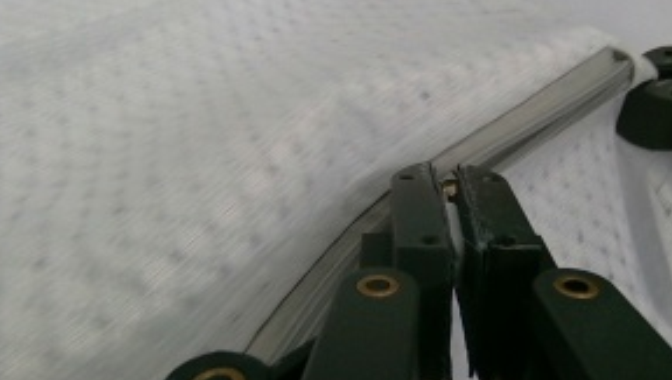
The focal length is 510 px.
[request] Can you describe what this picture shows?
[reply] A dark gripper with brass-coloured rings at its joints is closed near a long, shiny grey strip that runs along white, dotted fabric, with another dark object at the right edge.
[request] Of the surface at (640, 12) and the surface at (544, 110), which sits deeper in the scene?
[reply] the surface at (640, 12)
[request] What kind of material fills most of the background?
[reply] It is white fabric with a pattern of small dots or holes.
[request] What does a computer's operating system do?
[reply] It manages the computer's hardware and lets other programs run on it.
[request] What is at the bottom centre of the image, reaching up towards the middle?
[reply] Those are the dark jaws of your gripper.
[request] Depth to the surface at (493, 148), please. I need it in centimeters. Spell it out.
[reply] thirteen centimetres
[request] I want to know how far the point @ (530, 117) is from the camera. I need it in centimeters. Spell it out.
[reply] thirteen centimetres
